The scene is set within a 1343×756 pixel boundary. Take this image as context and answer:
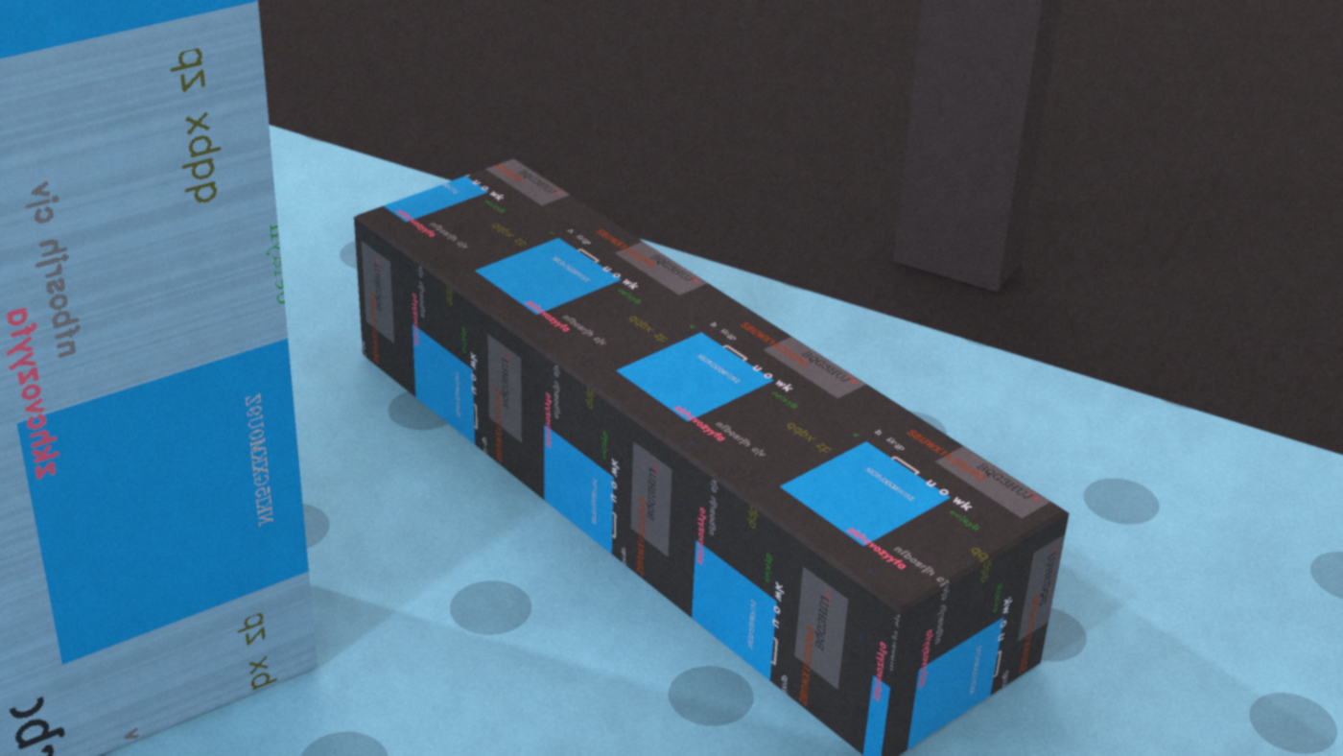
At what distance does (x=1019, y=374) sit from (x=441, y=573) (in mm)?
158

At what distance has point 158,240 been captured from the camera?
1.061 ft

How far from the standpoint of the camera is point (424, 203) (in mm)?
467

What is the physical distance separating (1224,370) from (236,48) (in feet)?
6.154

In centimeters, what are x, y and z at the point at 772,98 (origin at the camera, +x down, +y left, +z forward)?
(-36.3, -13.1, 255.8)

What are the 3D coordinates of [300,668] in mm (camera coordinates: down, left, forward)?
(57, 73, 391)

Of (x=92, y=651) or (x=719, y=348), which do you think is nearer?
(x=92, y=651)

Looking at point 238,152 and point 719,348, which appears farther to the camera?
point 719,348

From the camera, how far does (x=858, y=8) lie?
9.191 ft

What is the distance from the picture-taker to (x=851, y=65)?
2.646 meters

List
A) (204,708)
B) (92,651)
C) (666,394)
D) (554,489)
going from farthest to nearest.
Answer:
(554,489)
(666,394)
(204,708)
(92,651)

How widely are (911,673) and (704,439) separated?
0.063 m

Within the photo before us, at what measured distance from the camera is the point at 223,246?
33.1cm

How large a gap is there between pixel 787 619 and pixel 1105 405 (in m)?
0.134

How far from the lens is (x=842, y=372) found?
415 mm

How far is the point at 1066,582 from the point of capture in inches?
16.69

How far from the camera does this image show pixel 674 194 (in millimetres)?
2341
